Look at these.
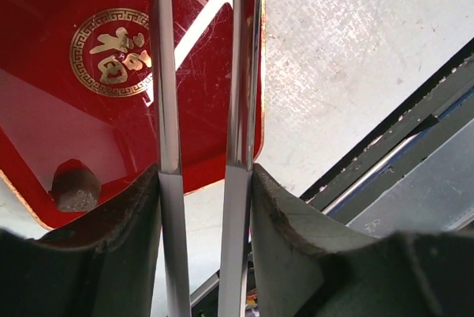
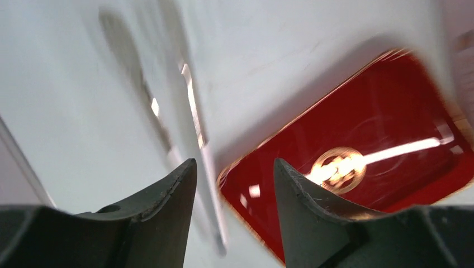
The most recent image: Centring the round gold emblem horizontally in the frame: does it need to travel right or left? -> Left.
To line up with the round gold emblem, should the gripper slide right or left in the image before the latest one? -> Left.
